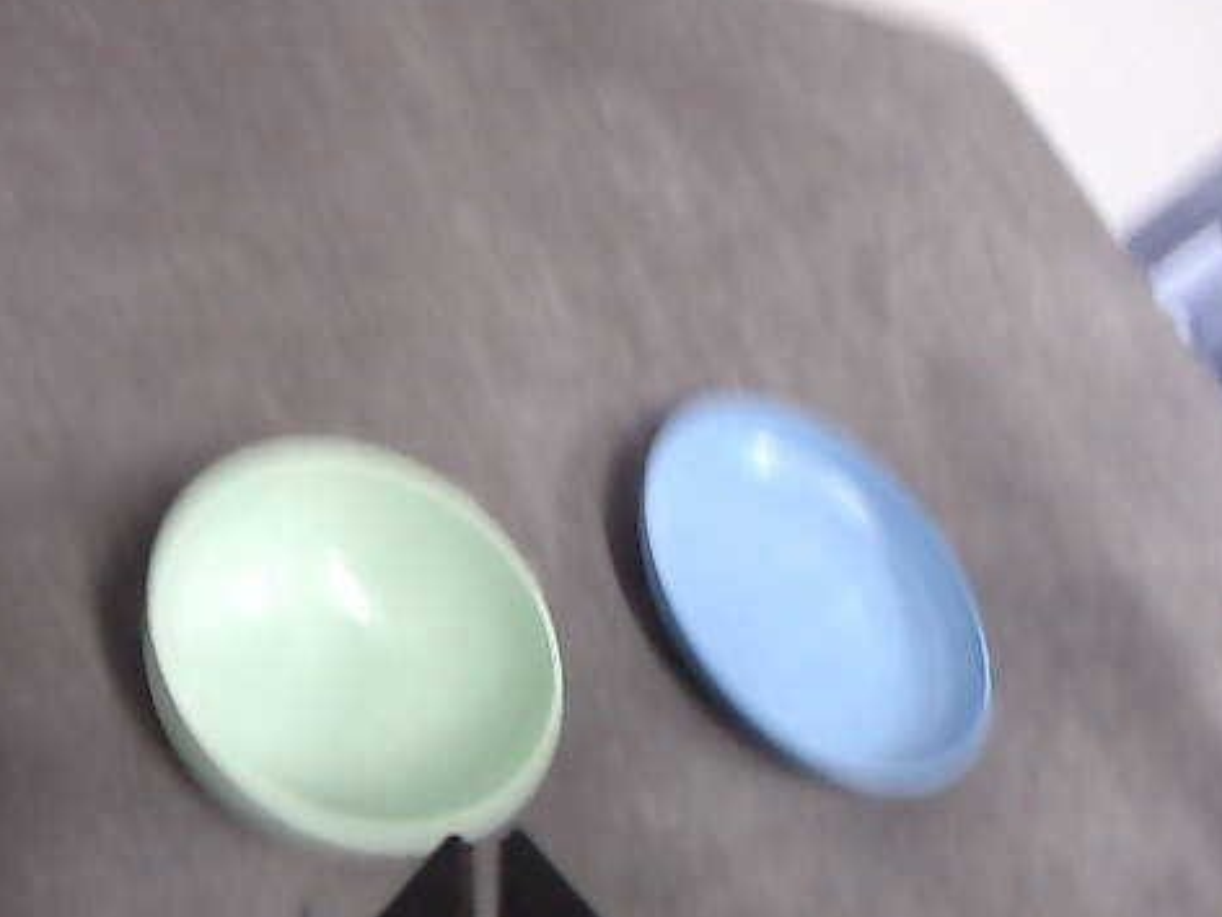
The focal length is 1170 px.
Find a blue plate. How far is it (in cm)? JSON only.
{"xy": [822, 586], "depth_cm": 57.0}
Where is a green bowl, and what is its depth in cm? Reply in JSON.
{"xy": [353, 638], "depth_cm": 40.7}
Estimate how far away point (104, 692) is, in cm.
36.5
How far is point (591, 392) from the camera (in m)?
0.559
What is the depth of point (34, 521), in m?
0.381
